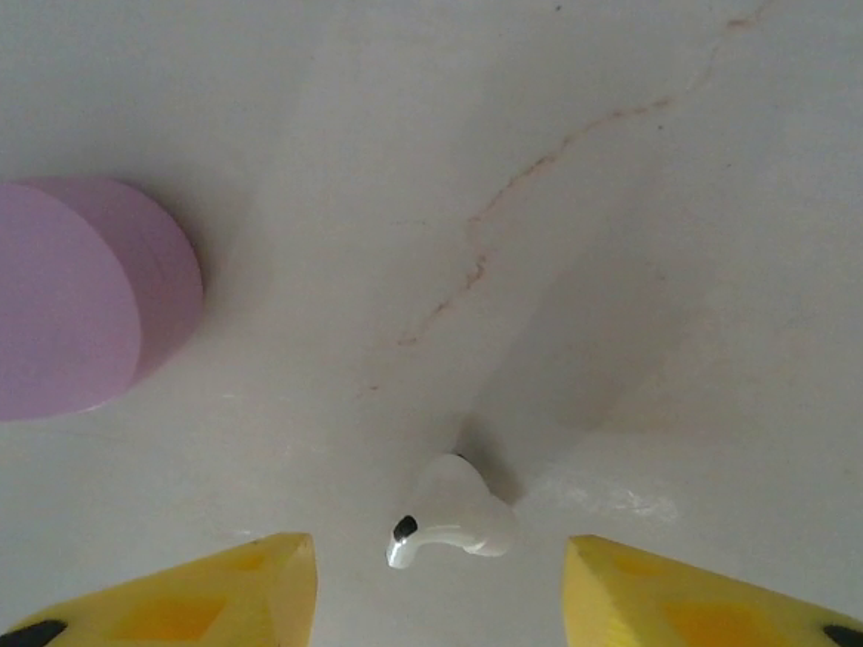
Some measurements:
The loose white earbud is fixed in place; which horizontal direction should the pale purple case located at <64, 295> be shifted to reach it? right
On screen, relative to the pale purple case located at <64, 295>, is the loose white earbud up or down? down
